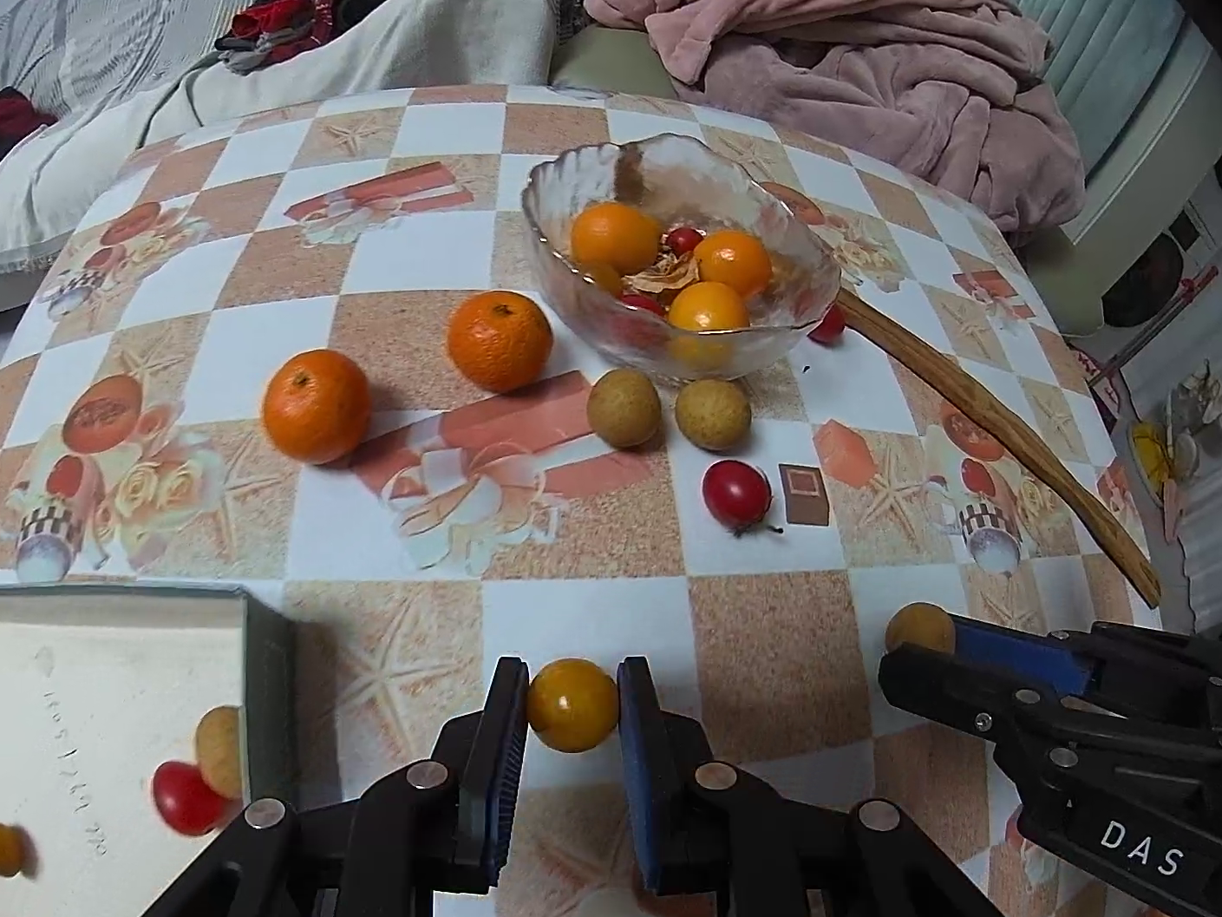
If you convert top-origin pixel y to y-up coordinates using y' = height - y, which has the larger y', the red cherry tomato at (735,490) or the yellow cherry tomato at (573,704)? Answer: the red cherry tomato
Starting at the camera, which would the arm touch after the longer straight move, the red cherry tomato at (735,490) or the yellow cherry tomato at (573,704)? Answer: the red cherry tomato
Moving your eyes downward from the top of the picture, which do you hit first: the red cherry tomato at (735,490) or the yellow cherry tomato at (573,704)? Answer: the red cherry tomato
